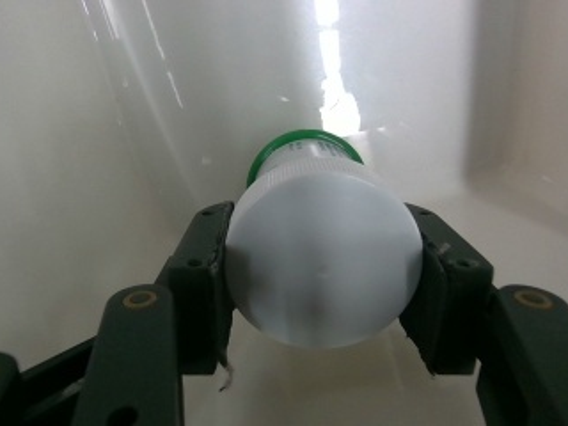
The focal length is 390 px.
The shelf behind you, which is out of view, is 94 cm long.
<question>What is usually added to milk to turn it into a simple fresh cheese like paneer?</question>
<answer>Lemon juice or vinegar</answer>
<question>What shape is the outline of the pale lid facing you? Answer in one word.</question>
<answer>Round</answer>
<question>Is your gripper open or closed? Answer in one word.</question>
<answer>Open</answer>
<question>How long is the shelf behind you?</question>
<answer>The shelf behind me is 94 cm long.</answer>
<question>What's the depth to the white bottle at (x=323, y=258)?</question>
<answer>8.2 cm</answer>
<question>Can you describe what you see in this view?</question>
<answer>A container with a pale lid and a green rim at its far end sits between two dark gripper fingers. Behind it are smooth, glossy white surfaces that look like the inside of a bin or tub, with a bright reflection near the top.</answer>
